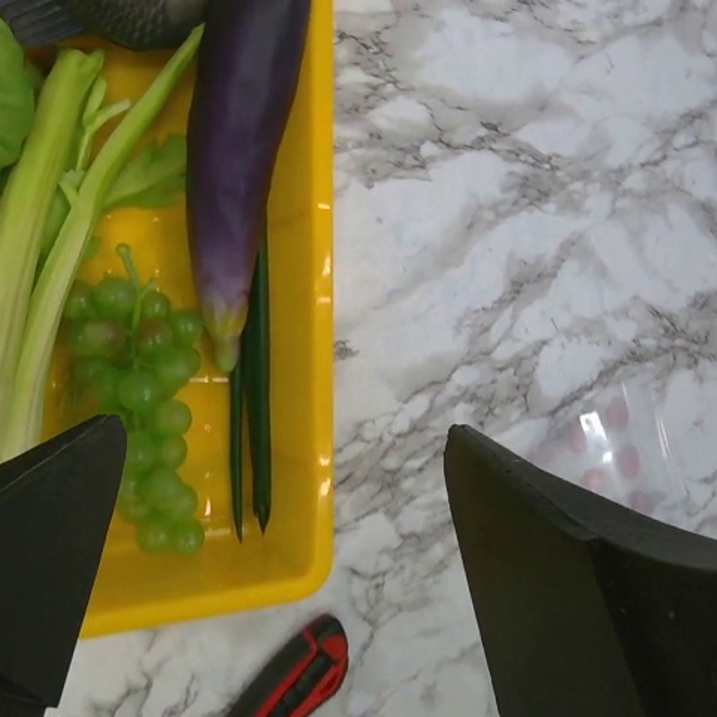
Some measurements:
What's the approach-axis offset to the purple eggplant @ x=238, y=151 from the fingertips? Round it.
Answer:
roughly 16 centimetres
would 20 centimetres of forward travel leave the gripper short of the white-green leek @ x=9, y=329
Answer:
no
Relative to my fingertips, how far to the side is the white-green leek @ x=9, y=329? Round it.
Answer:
left: 11 centimetres
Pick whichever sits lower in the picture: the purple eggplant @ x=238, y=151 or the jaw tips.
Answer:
the jaw tips
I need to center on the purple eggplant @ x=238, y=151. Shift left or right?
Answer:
left
